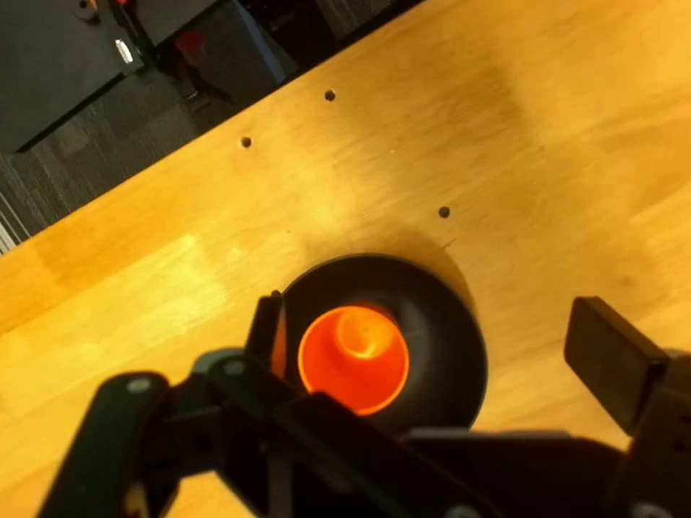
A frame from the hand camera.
### Find the cup. Give the pixel, then the depth in metres. Not visible? Then just say "none".
[358, 360], 0.46 m

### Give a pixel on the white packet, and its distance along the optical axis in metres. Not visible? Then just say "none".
none

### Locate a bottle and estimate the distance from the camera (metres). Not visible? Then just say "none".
none

### is the bowl behind the spot at pixel [7, 477] depth-wise
Not visible? Then just say "none".
no

